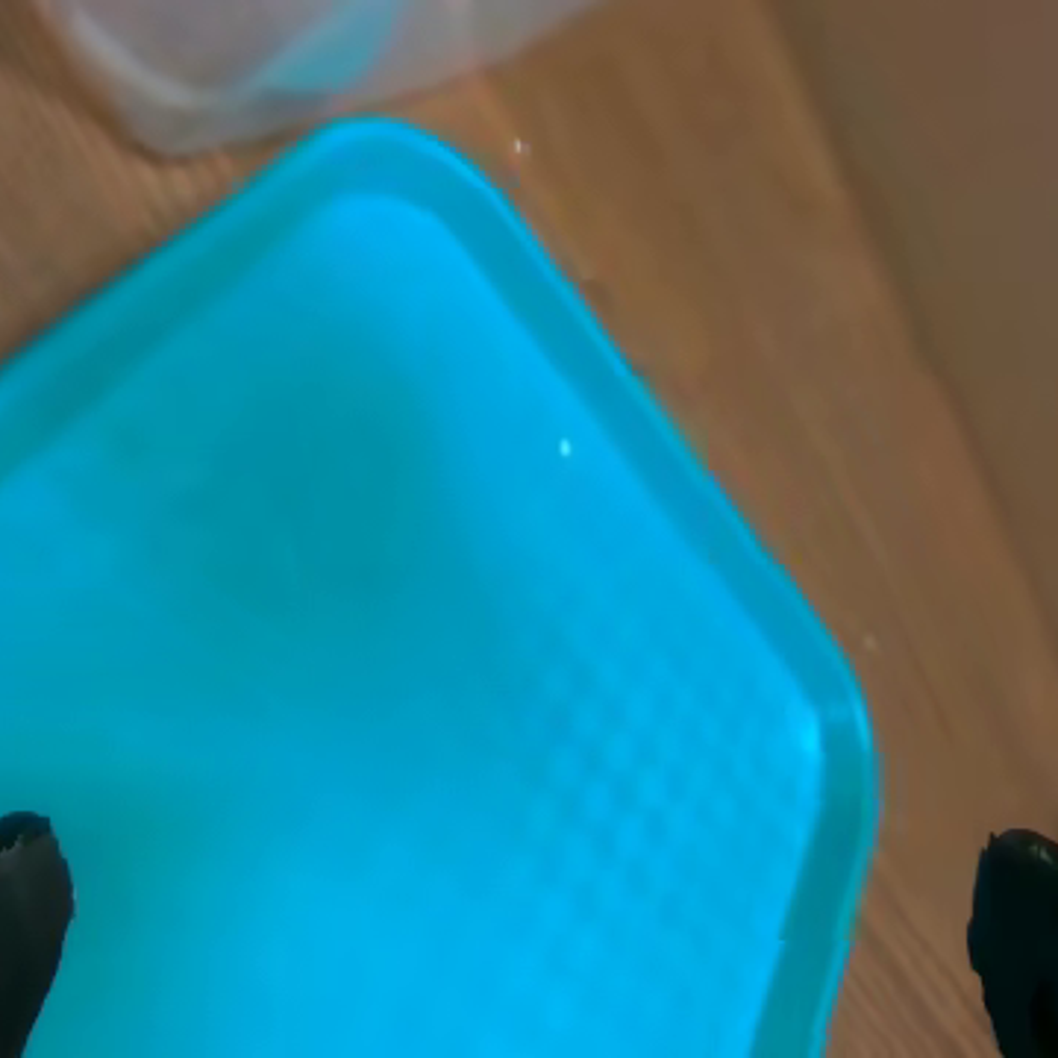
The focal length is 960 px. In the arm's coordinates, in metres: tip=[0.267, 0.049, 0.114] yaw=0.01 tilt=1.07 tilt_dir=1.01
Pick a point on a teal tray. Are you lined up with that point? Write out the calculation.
Teal tray: at (301, 598)
Where the gripper would land if it went straight down: (51, 878)
Offset right in the picture ≈ 0.046 m
Offset up in the picture ≈ 0.064 m
Picture right, in the arm's axes = (cos(yaw), sin(yaw)) = (cos(0.01), sin(0.01)) = (1.000, 0.010)
Picture up, in the arm's axes = (-sin(yaw), cos(yaw)) = (-0.010, 1.000)
Move = offset right * picture right + offset up * picture up = 0.046 * (1.000, 0.010) + 0.064 * (-0.010, 1.000) = (0.045, 0.064) m
Goal = tip + move = (0.267, 0.049) + (0.045, 0.064) = (0.312, 0.113) m
Distance to move = sqrt(0.045^2 + 0.064^2) = 0.078 m
Lined up (within 0.02 m)? 0.078 >= 0.02, so no
